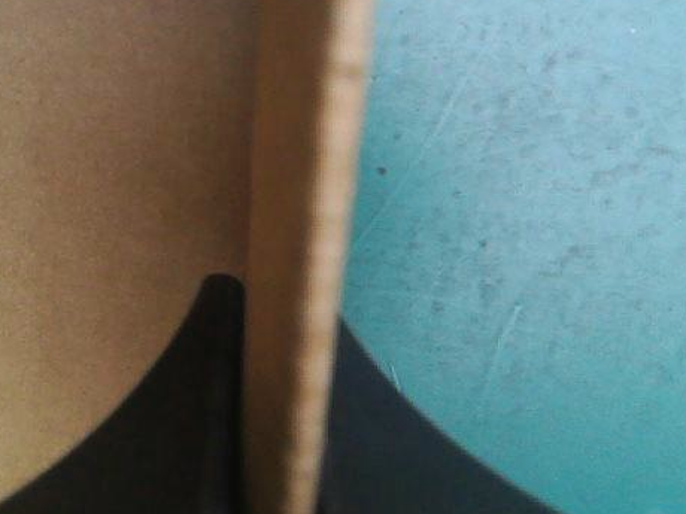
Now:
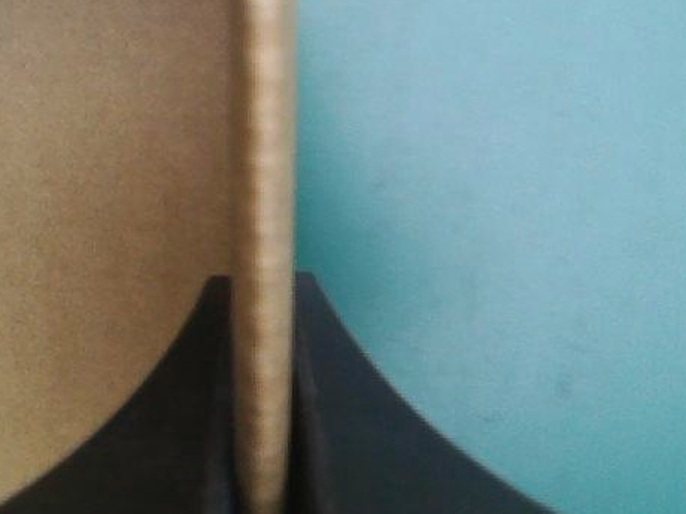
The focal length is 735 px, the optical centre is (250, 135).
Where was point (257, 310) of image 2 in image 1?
moved
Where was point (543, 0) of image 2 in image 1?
out of view
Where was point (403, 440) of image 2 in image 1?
on the gripper
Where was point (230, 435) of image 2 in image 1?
on the gripper
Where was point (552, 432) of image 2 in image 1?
out of view
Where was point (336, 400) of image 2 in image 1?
on the gripper
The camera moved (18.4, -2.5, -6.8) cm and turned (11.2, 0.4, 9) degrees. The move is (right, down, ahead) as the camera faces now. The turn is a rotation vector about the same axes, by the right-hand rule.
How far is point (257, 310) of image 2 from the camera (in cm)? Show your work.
In image 1: it moved, so can't triangulate
Depth ≈ 7.5 cm
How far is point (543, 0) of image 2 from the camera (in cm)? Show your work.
In image 1: out of view, so can't triangulate
Depth ≈ 23.9 cm
